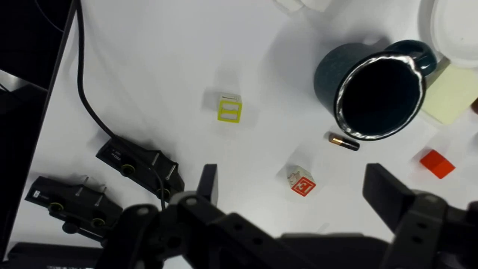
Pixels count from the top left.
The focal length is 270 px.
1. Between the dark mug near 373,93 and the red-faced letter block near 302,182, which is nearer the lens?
dark mug
